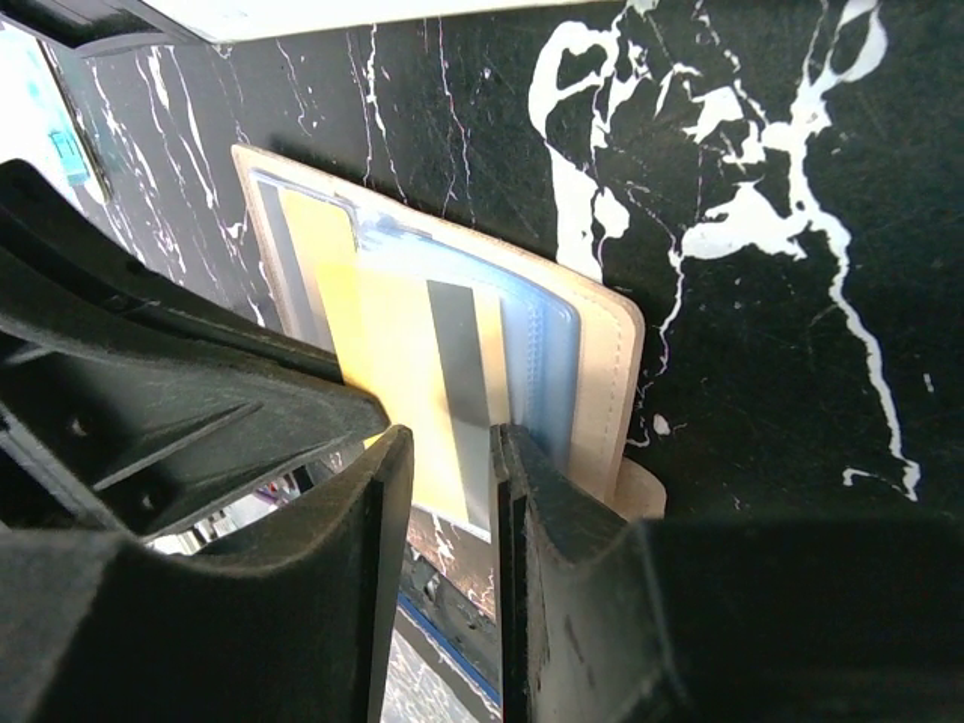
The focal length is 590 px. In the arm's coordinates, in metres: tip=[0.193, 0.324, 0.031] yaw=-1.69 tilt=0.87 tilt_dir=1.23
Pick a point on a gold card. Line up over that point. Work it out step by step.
Gold card: at (399, 377)
Spot straight below the gripper: (477, 417)
Gap right in the image: about -0.025 m
Gap up in the image: about 0.000 m
Image right, in the arm's axes = (cos(yaw), sin(yaw)) = (cos(-1.69), sin(-1.69)) = (-0.119, -0.993)
Image up, in the arm's axes = (-sin(yaw), cos(yaw)) = (0.993, -0.119)
Move = gap right * image right + gap up * image up = -0.025 * (-0.119, -0.993) + 0.000 * (0.993, -0.119) = (0.003, 0.025) m
Target = tip + move = (0.193, 0.324) + (0.003, 0.025) = (0.196, 0.349) m
Length of the move = sqrt(0.003^2 + 0.025^2) = 0.025 m
Lined up already (within 0.02 m)? 0.025 >= 0.02, so no
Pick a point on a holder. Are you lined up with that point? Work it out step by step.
Holder: at (603, 347)
Spot straight below the gripper: (477, 417)
Gap right in the image: about 0.031 m
Gap up in the image: about 0.040 m
Image right, in the arm's axes = (cos(yaw), sin(yaw)) = (cos(-1.69), sin(-1.69)) = (-0.119, -0.993)
Image up, in the arm's axes = (-sin(yaw), cos(yaw)) = (0.993, -0.119)
Move = gap right * image right + gap up * image up = 0.031 * (-0.119, -0.993) + 0.040 * (0.993, -0.119) = (0.036, -0.036) m
Target = tip + move = (0.193, 0.324) + (0.036, -0.036) = (0.229, 0.288) m
Length of the move = sqrt(0.036^2 + (-0.036)^2) = 0.051 m
Lined up (within 0.02 m)? 0.051 >= 0.02, so no
